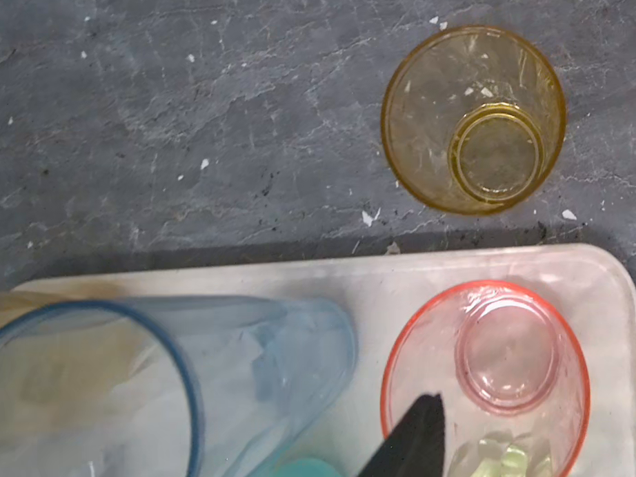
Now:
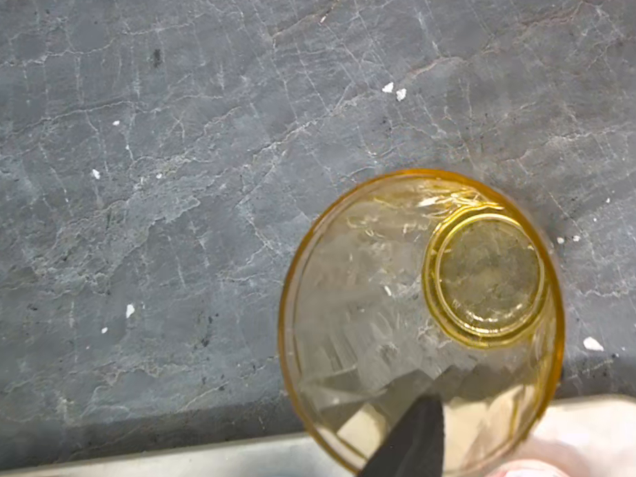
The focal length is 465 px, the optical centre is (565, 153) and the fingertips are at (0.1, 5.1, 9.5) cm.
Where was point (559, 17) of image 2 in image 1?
out of view
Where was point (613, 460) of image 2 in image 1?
[578, 296]
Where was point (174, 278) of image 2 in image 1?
[246, 142]
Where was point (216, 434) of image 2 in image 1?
[267, 260]
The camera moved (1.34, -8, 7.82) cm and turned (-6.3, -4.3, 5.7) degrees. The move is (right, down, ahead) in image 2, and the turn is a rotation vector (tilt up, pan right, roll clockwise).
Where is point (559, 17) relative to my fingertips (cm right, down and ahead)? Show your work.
In image 1: out of view, so can't triangulate
Estimated depth ≈ 22.7 cm
Right of the camera ≈ -0.3 cm
Down from the camera ≈ -6.2 cm
From the fingertips = (right, down, depth) - fingertips = (-0.3, -6.2, 22.7) - (0.1, 5.1, 9.5) = (-0.4, -11.3, 13.2) cm
Would closing now pinch that exact spot? no
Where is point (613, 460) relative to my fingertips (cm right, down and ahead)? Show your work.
In image 1: (578, 296)
Lens distortion: small
Corrected for the turn = (578, 296) rotated by (6.3, 4.3, -5.7) degrees = (624, 239)
Shift in y = 239 - 460 = -221 px
Pixels from centre = 239 - 153 = 86 px
Depth = (focal length · move down - pixels from centre · move ahead) / shift = (465 · (-8) - 86 · 7.82) / (-221) = (-3720 - 672.52) / (-221) = -4392.52 / (-221) = 19.9 cm
Right of the camera ≈ 2.1 cm
Down from the camera ≈ 12.3 cm
From the fingertips = (right, down, depth) - fingertips = (2.1, 12.3, 19.9) - (0.1, 5.1, 9.5) = (2.0, 7.2, 10.4) cm
Would closing now pinch that exact spot? no
